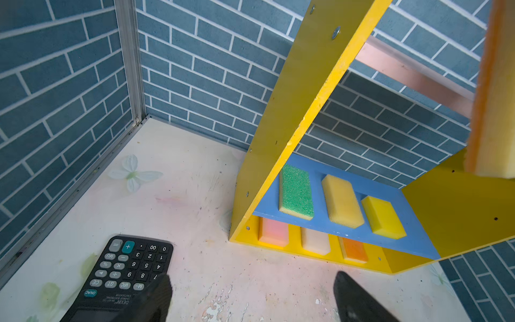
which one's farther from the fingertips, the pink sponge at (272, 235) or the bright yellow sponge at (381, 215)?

The bright yellow sponge

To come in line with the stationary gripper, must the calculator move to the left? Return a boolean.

False

